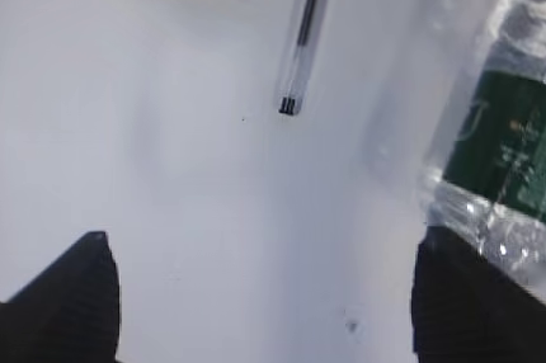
Does the bottle at (536, 109) lie closer than 30 cm to the tips of the claw? Yes or no? -> yes
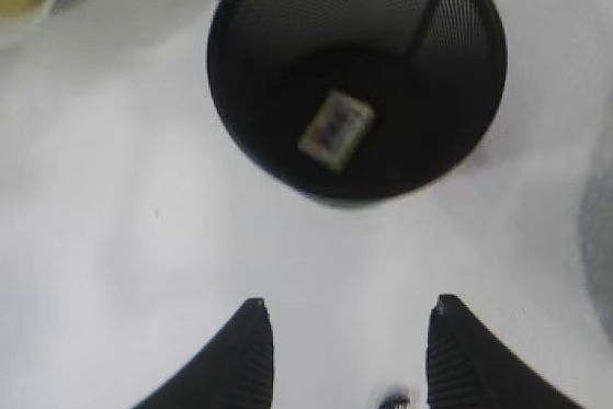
Does the eraser lie closer than 20 cm to the tips of the claw? Yes or no? -> yes
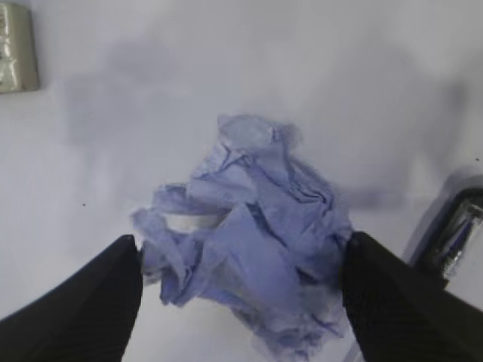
Does the pen at (453, 234) lie closer than 4.9 cm to the tips of the claw? Yes or no? -> no
